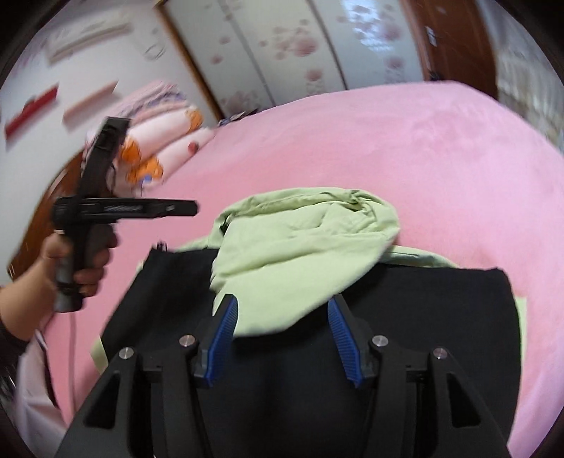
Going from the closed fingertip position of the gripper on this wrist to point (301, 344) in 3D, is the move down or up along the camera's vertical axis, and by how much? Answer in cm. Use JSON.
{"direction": "down", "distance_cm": 5.2}

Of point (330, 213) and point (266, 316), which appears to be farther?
point (330, 213)

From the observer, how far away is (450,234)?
19.5cm

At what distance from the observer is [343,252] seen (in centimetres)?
18.8

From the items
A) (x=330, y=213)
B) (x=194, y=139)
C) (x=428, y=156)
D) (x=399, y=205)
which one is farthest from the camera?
(x=194, y=139)

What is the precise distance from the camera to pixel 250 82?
5.278ft

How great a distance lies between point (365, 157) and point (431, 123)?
0.260 metres

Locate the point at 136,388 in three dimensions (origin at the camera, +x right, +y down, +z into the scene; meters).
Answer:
(-0.051, 0.050, 0.049)

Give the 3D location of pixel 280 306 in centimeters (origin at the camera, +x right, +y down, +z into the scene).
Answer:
(-0.2, 5.2, 17.1)

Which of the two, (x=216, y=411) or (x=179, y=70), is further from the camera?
(x=179, y=70)

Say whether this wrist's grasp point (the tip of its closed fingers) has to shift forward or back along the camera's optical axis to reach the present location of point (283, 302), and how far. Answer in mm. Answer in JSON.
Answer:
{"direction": "forward", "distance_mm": 43}

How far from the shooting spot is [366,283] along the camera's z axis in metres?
0.191

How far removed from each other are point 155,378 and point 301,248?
0.163 metres

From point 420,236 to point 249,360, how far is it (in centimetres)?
22.4

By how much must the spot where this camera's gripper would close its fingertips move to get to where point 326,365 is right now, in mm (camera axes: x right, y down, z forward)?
(34, 63, 23)

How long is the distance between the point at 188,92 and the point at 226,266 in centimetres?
221.6

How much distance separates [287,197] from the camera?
286 mm

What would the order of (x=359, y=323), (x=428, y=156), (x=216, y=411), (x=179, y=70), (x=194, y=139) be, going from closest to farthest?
1. (x=359, y=323)
2. (x=216, y=411)
3. (x=428, y=156)
4. (x=194, y=139)
5. (x=179, y=70)

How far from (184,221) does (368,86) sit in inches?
68.95

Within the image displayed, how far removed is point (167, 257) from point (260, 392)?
0.305 metres

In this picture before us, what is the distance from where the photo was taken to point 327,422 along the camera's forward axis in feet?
0.386

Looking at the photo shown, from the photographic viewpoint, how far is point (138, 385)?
0.166 feet

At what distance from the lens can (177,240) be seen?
1.412 feet

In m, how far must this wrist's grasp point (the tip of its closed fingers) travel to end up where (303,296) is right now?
0.044

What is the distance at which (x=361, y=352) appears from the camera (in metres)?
0.071

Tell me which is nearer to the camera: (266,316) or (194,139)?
(266,316)

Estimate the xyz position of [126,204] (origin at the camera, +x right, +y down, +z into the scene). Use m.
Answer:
(-0.155, -0.038, 0.169)
